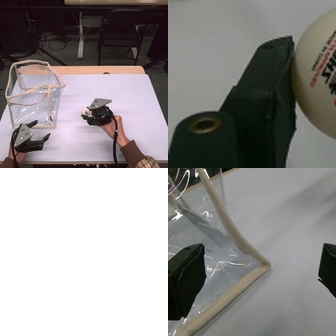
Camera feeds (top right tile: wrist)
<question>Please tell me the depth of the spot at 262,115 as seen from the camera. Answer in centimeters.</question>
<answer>6.9 centimeters</answer>
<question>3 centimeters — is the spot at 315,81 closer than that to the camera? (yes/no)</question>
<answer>No</answer>
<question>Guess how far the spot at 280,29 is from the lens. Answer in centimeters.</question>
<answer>21.9 centimeters</answer>
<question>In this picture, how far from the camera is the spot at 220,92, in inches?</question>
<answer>8.0 inches</answer>
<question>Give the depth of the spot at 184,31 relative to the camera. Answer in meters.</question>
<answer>0.226 meters</answer>
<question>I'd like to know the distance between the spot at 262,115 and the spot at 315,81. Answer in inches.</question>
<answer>0.5 inches</answer>
